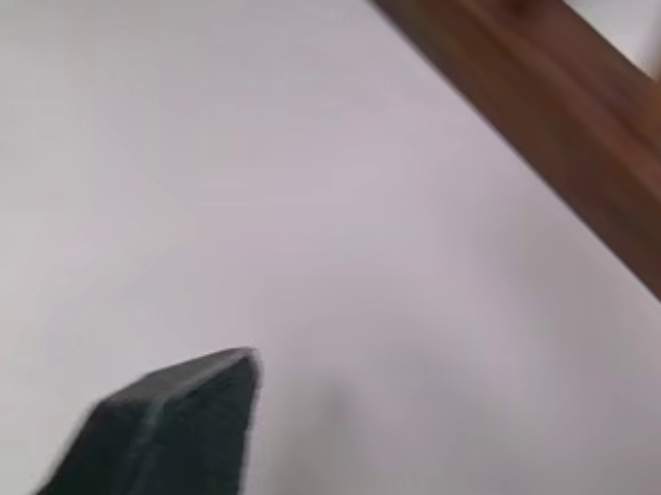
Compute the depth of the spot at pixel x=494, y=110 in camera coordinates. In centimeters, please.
Somewhere near 18.0cm.
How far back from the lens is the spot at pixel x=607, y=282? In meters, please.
I'd say 0.160m.
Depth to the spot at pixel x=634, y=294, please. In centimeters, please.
Roughly 15.9cm.
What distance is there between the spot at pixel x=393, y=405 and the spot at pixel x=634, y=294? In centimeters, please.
Looks like 5.8cm.
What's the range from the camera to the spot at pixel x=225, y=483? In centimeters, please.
Somewhere near 9.0cm.
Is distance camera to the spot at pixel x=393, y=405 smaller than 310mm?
yes
